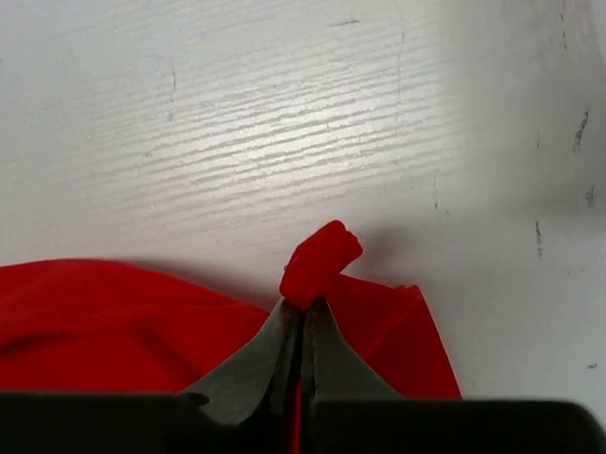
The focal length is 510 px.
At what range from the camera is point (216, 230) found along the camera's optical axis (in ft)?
0.673

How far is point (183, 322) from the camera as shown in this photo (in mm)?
203

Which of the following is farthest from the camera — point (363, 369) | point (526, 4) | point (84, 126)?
point (84, 126)

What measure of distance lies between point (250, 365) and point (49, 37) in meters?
0.179

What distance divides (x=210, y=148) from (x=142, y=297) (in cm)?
6.6

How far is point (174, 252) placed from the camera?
0.681ft

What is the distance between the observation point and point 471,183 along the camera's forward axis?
19.3cm

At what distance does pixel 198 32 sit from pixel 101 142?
0.058 m

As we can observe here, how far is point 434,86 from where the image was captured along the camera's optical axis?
192 millimetres

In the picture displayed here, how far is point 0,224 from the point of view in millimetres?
215

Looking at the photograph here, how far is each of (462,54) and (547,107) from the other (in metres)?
0.038

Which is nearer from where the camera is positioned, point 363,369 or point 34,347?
point 363,369

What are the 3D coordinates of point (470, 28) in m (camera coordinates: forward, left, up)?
(0.189, -0.063, 0.074)

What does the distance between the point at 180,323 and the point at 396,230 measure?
0.094 m

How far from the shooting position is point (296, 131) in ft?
0.653

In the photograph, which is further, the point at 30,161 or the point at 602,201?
the point at 30,161

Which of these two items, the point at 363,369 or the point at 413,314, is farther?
the point at 413,314

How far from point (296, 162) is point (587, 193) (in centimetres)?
11.3

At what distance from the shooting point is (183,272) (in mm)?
208

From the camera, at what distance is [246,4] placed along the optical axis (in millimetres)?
198

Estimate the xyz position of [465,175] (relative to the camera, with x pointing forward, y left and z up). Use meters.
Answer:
(0.193, -0.063, 0.020)

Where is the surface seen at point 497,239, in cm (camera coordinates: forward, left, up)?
(19.3, -7.6, -0.5)

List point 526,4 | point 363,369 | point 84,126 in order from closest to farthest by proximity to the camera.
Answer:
1. point 363,369
2. point 526,4
3. point 84,126
